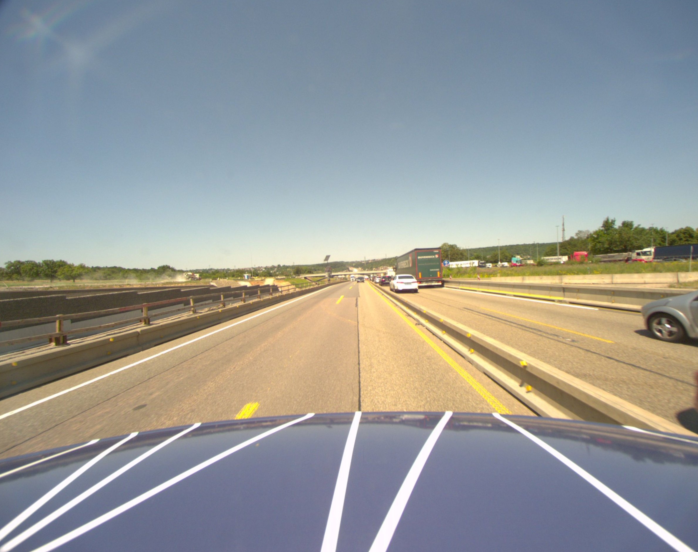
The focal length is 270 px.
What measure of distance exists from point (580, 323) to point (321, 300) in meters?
13.9

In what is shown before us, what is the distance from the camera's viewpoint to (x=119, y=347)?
6.07 metres

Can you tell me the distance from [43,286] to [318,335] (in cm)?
10642

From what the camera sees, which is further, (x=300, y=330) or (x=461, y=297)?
(x=461, y=297)

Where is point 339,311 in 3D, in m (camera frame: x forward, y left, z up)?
(12.24, 0.45, -1.63)

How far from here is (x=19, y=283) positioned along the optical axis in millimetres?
81795

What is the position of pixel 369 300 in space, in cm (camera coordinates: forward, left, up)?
(1733, -135, -156)

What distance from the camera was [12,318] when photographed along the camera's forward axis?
28109 millimetres

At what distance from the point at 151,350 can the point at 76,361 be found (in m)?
1.69

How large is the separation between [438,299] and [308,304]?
7891mm

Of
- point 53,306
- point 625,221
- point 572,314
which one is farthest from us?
point 625,221

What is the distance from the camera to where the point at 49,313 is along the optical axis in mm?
31376

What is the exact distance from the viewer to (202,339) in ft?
26.7

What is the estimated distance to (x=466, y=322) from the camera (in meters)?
8.54

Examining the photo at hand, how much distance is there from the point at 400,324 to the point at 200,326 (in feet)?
21.8

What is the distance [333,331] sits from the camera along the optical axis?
7.87 m

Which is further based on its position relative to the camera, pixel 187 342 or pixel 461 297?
pixel 461 297

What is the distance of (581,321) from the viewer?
789 centimetres

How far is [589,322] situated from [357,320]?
7202 mm

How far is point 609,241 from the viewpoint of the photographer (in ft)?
214

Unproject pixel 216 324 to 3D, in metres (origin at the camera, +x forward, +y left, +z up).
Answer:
(9.96, 4.85, -1.76)

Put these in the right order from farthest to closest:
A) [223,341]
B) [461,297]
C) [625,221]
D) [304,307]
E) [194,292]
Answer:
1. [625,221]
2. [194,292]
3. [461,297]
4. [304,307]
5. [223,341]

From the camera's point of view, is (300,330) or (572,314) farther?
(572,314)
